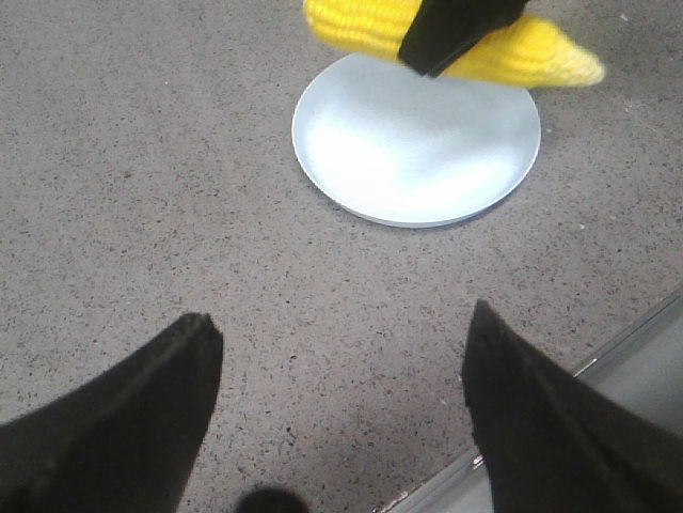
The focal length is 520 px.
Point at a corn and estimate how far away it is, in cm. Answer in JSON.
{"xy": [527, 53], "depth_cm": 29.3}
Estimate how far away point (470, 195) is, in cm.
37.0
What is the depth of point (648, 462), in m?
0.07
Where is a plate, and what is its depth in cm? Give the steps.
Position in the image: (411, 150)
Opposite edges: (292, 122), (527, 171)
Span in pixels = sqrt((527 - 292)^2 + (171 - 122)^2) = 240 px
Actual span: about 17.5 cm
Distance from the camera = focal length * actual span / span in pixels = 520 * 17.5 / 240 = 37.9 cm
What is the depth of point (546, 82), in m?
0.30
